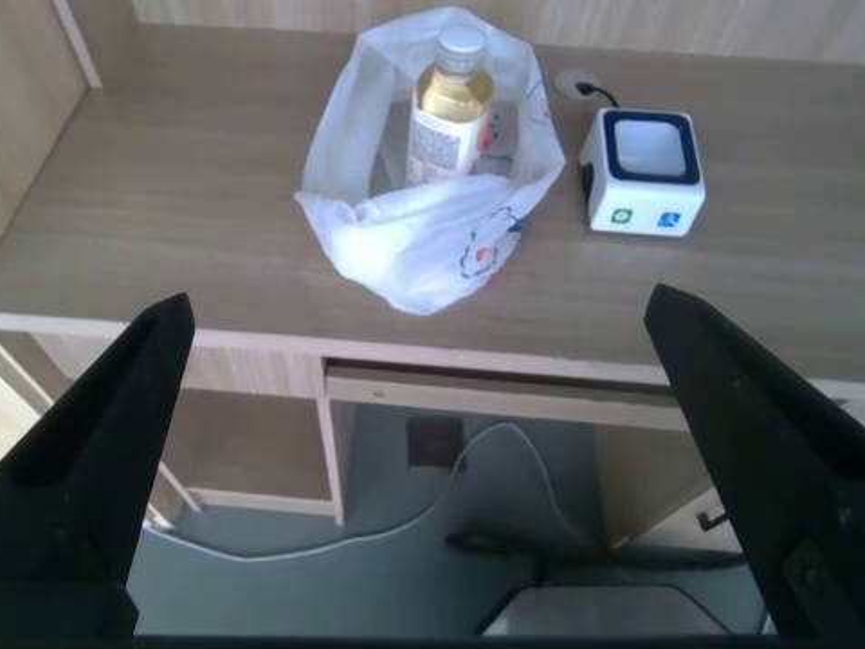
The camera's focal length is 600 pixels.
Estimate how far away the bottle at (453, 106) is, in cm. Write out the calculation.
Real span ≈ 6.4 cm
Endpoints: (412, 104), (490, 109)
Apparent span = √((490 − 412)² + (109 − 104)²) = 78 px
Distance = focal length × real span / apparent span = 600 × 6.4 / 78 = 49.2 cm
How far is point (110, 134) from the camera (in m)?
0.671
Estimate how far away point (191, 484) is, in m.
1.072
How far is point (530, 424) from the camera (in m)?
1.259
